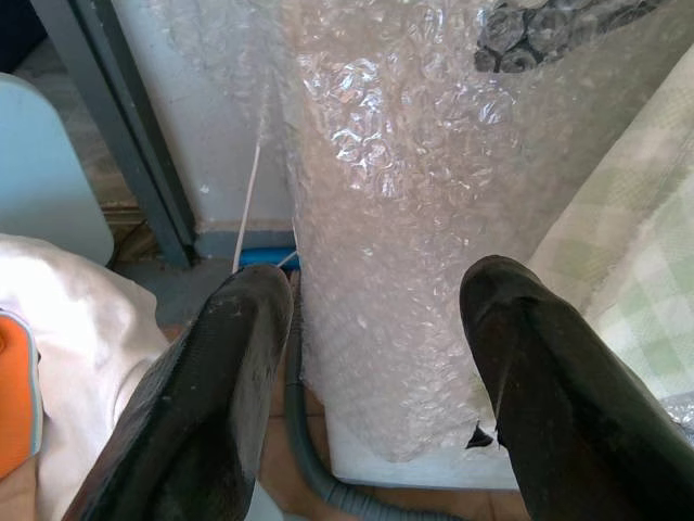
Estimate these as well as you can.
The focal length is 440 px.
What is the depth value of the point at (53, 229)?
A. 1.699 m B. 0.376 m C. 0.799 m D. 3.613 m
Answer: B. 0.376 m
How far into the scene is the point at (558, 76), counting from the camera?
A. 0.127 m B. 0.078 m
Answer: A. 0.127 m
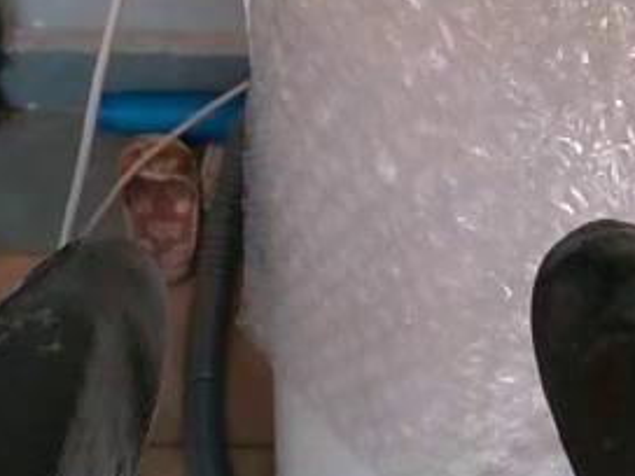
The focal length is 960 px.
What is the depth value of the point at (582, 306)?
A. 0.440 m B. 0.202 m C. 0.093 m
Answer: C. 0.093 m
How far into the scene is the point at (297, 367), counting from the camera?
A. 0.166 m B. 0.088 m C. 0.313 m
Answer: C. 0.313 m
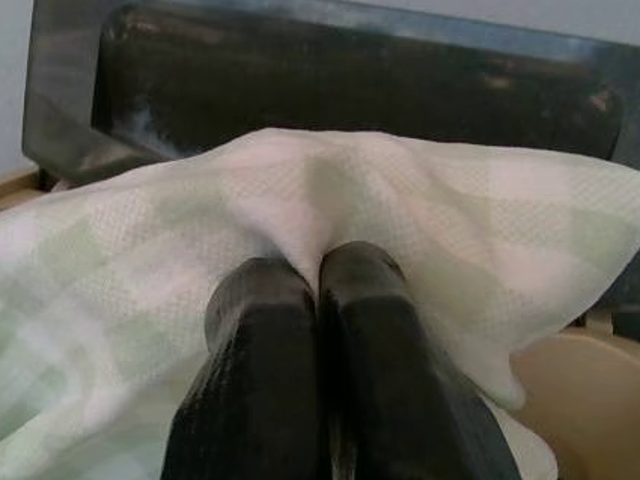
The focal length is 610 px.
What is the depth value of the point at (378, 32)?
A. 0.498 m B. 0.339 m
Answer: B. 0.339 m
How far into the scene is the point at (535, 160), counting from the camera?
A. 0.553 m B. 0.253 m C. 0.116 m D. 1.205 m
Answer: C. 0.116 m
